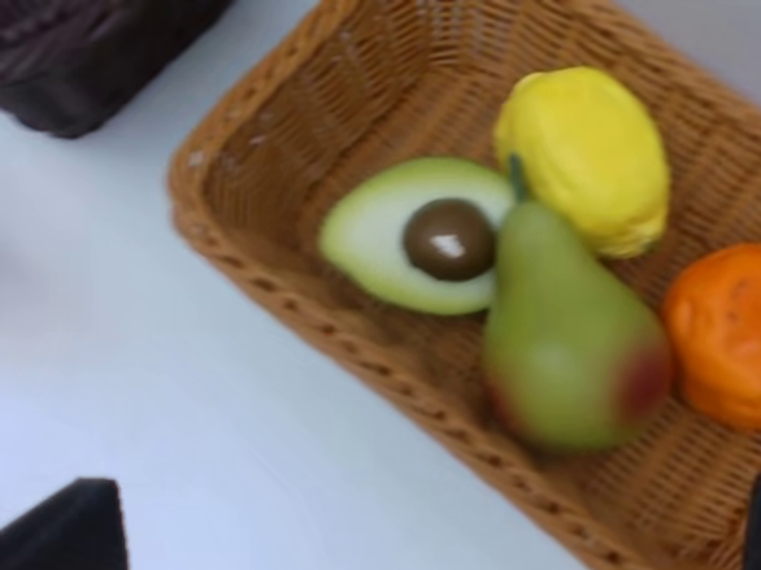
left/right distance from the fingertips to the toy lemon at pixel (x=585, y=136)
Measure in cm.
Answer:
6.2 to the right
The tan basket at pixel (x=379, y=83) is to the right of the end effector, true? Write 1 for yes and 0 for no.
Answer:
0
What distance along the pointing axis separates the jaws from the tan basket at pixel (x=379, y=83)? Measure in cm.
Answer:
27.3
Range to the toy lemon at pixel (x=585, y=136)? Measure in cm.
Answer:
30.6
